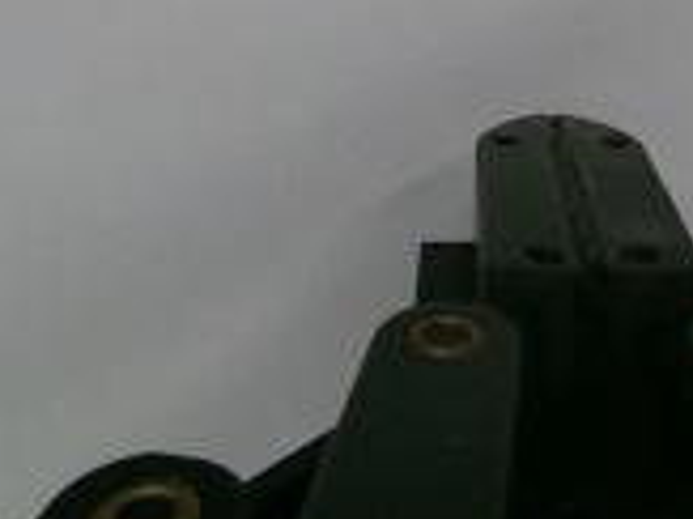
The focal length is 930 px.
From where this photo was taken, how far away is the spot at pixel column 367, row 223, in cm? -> 11.8
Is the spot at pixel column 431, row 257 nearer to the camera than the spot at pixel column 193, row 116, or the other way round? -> spot at pixel column 431, row 257
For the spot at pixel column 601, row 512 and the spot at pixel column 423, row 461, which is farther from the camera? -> spot at pixel column 601, row 512
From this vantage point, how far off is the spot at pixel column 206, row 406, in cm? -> 11.6
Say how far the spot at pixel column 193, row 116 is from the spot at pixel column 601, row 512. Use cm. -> 7.5
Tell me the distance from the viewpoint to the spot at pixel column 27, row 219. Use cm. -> 12.9
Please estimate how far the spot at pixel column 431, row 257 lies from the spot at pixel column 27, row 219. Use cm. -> 6.3
